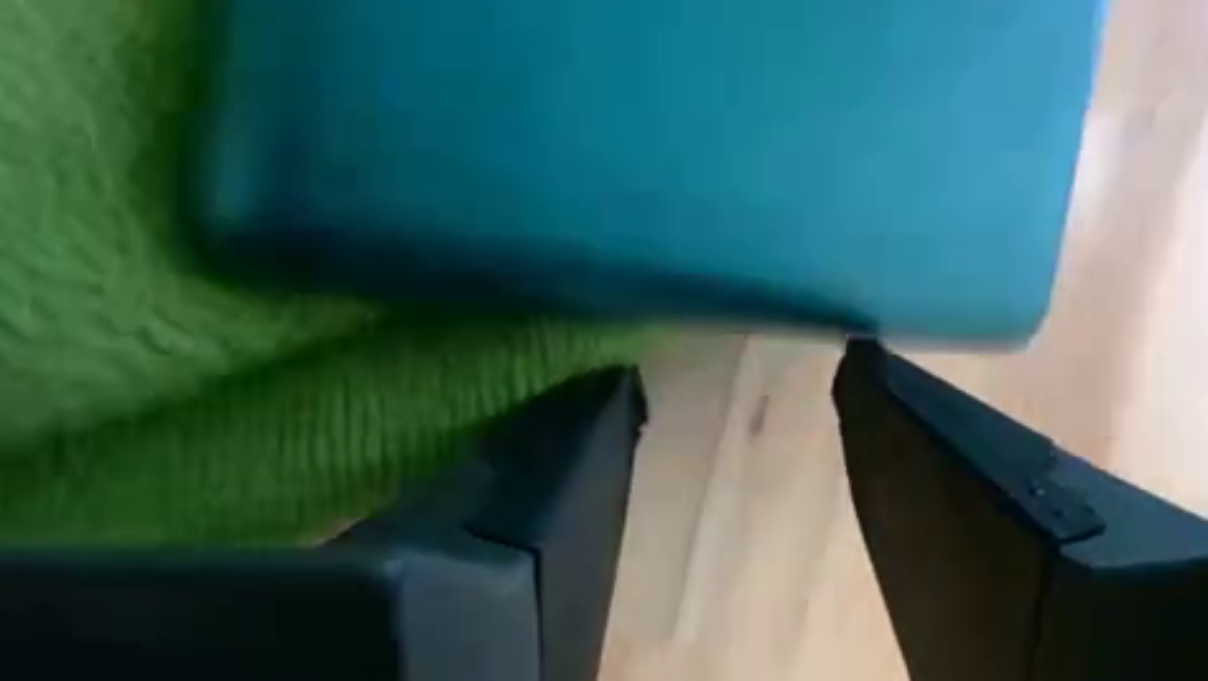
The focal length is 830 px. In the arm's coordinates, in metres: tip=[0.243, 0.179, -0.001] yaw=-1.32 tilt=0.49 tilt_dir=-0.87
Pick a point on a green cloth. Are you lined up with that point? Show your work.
Green cloth: at (118, 399)
Where the gripper would land: (725, 359)
Gap right in the image ≈ -0.071 m
Gap up in the image ≈ 0.008 m (as if seen from straight overhead; perspective puts the point's pixel below the landing spot)
Image right, in the arm's axes = (cos(yaw), sin(yaw)) = (cos(-1.32), sin(-1.32)) = (0.248, -0.969)
Image up, in the arm's axes = (-sin(yaw), cos(yaw)) = (0.969, 0.248)
Move = gap right · image right + gap up · image up = -0.071 · (0.248, -0.969) + 0.008 · (0.969, 0.248) = (-0.010, 0.071) m
New position = tip + move = (0.243, 0.179) + (-0.010, 0.071) = (0.233, 0.250) m
Length of the move = √((-0.010)² + 0.071²) = 0.072 m
Lined up (within 0.02 m)? 0.072 ≥ 0.02, so no
